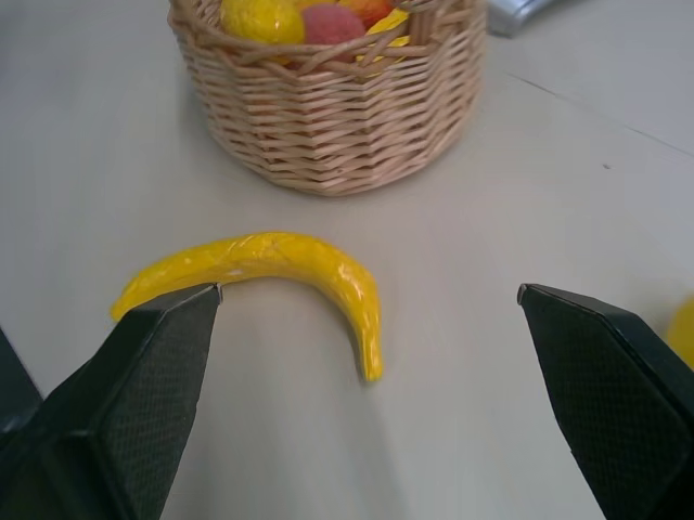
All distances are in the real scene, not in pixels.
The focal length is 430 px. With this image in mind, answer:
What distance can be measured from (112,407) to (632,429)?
0.247 ft

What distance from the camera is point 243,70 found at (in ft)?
0.685

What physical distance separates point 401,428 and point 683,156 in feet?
0.820

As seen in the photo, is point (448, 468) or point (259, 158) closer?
point (448, 468)

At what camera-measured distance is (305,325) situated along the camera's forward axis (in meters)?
0.226

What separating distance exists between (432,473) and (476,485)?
19 mm

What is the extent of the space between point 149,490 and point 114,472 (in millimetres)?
11

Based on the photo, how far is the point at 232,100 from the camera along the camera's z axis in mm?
230

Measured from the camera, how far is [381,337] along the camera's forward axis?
219 mm

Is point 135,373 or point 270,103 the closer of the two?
point 135,373

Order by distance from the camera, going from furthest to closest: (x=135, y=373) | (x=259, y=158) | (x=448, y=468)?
(x=259, y=158) → (x=448, y=468) → (x=135, y=373)

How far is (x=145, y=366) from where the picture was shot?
0.065 meters

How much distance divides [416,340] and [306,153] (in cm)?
11.8

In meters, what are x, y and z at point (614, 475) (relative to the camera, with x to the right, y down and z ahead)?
(0.044, 0.035, 0.067)

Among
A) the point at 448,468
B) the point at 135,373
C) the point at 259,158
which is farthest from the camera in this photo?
the point at 259,158

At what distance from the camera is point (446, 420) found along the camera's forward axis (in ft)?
0.637

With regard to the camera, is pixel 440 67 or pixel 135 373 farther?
pixel 440 67

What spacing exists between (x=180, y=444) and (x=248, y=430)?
0.132 metres

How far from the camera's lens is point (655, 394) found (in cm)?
6.0

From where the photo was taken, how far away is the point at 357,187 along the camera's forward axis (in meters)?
0.261

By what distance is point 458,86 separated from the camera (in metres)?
0.243

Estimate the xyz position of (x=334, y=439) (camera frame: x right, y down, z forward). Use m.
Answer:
(-0.002, 0.083, 0.195)

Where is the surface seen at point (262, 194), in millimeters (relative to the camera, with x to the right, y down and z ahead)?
(-50, -42, 276)
